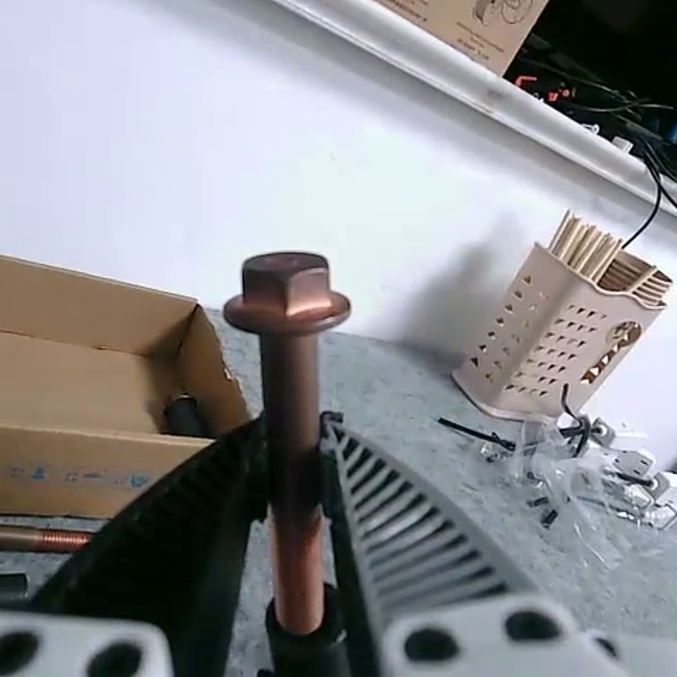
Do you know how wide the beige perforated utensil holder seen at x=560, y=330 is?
It measures about 13.3 centimetres.
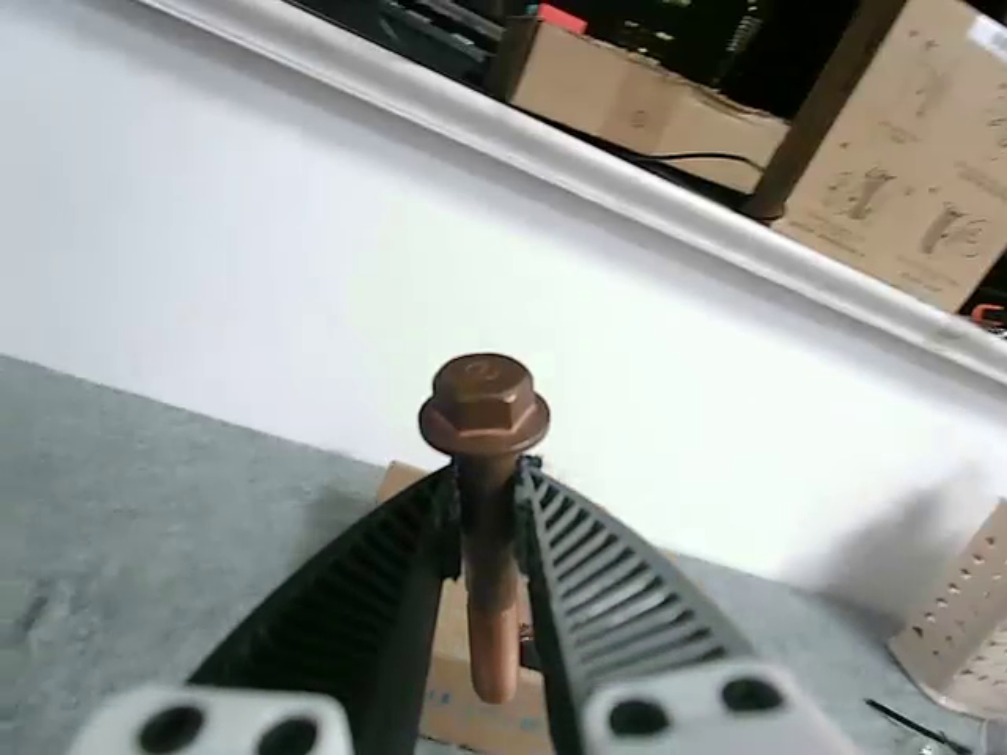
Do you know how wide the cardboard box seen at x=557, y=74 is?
It measures about 6.1 centimetres.
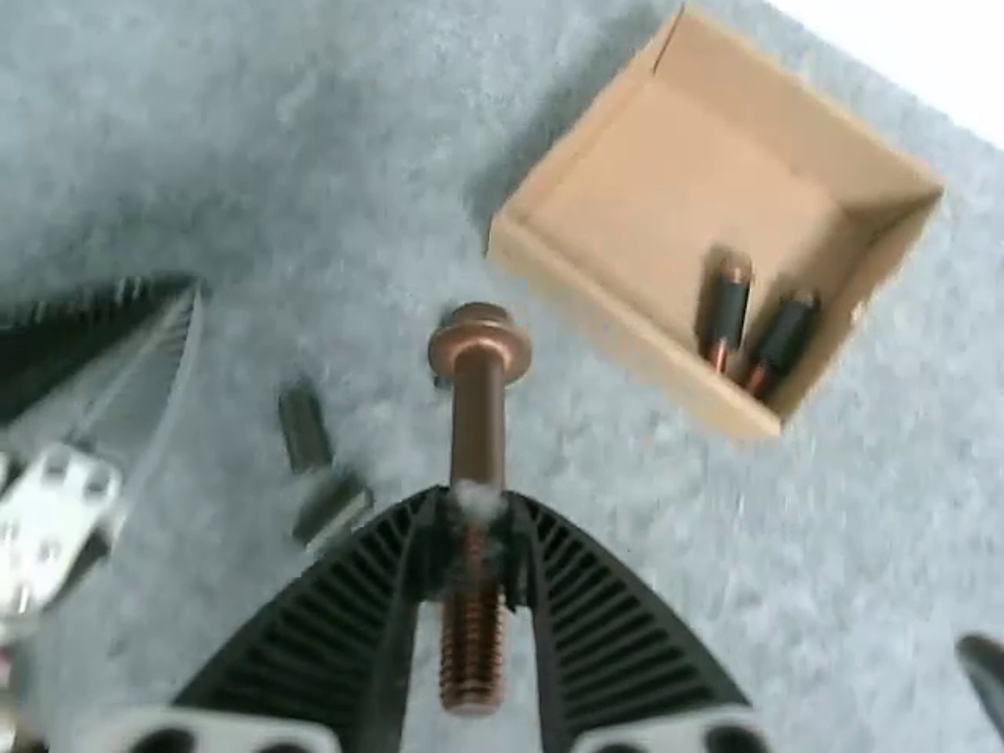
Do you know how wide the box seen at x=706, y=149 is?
It measures about 15.1 centimetres.
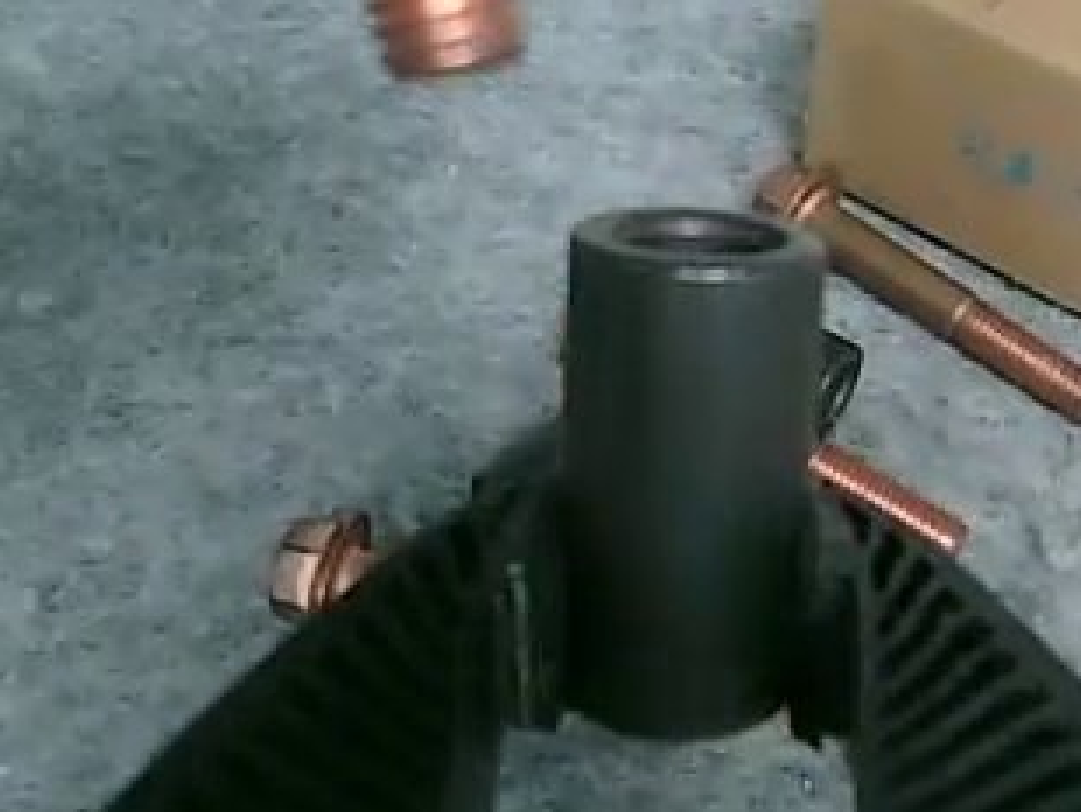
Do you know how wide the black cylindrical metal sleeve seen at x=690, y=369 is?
It measures about 1.9 centimetres.
